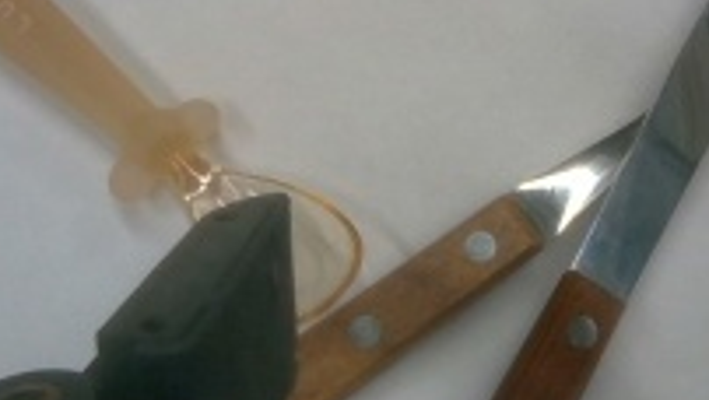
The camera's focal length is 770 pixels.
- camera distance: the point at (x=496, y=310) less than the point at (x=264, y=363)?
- No
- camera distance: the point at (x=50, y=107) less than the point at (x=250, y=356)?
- No
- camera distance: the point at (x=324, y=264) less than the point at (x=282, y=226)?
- No
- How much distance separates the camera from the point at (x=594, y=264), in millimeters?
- Around 141 mm
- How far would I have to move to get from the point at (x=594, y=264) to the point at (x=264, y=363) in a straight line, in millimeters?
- Around 77 mm
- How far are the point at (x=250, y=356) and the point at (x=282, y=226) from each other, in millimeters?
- Around 19 mm
